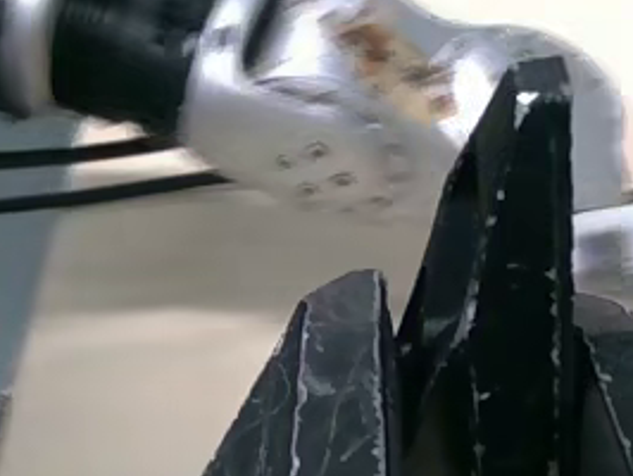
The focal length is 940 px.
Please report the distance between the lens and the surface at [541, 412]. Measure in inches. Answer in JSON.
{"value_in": 2.8}
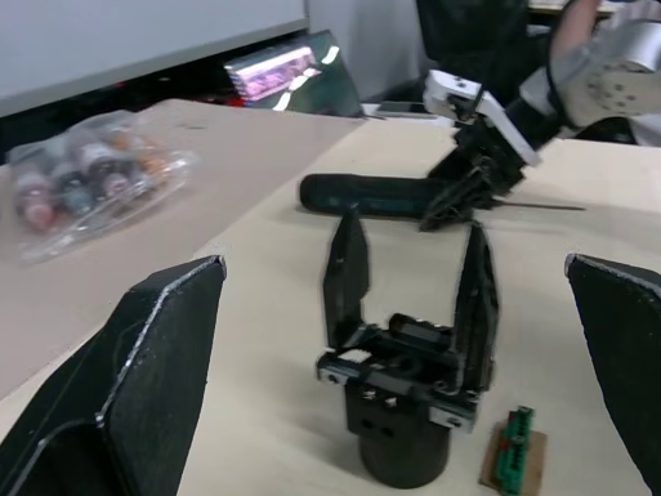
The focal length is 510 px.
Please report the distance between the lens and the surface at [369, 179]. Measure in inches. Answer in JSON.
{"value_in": 18.9}
